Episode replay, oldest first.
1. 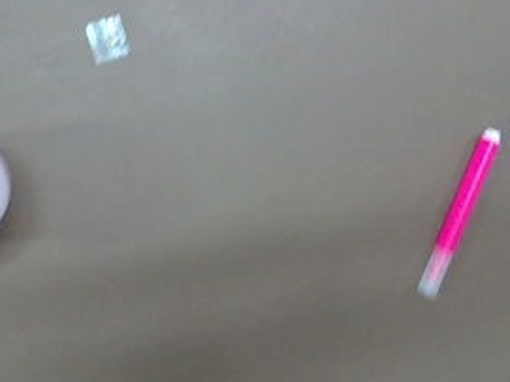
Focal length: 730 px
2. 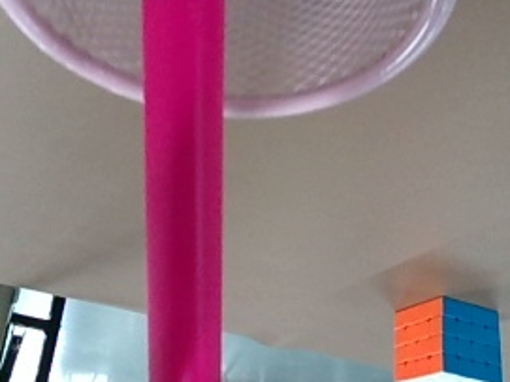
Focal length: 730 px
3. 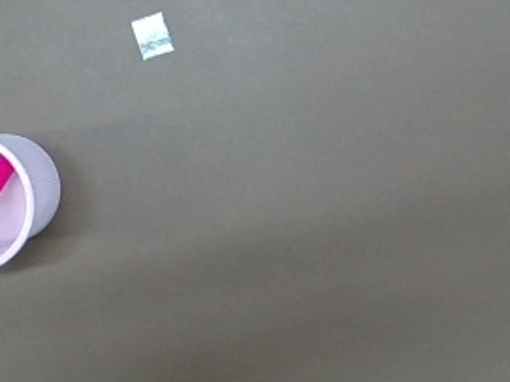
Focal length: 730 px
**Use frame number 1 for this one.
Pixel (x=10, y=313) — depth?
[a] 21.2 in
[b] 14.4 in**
a

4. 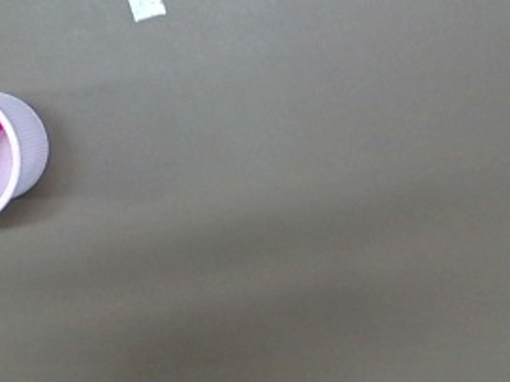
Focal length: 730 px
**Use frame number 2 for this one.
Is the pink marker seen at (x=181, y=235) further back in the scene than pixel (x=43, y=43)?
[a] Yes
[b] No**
b

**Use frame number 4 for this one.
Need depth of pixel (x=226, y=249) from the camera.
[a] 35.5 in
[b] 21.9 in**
b

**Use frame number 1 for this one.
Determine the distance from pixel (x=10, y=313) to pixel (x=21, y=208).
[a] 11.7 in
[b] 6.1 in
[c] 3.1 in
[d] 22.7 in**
c

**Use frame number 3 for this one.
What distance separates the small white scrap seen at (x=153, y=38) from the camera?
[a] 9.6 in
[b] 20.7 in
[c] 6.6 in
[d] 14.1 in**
b

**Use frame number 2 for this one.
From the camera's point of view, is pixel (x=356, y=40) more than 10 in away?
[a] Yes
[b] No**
b

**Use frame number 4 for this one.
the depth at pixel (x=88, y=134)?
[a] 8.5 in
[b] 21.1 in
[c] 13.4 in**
b

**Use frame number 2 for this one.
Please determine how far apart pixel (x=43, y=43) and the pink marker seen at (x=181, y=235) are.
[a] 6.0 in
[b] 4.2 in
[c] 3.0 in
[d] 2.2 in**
d

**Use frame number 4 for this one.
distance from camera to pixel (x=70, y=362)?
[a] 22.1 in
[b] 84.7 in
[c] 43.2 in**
a

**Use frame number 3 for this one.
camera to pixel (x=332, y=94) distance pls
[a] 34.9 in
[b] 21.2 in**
b

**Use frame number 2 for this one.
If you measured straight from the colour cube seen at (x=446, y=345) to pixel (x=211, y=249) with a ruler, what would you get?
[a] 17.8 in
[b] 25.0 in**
a

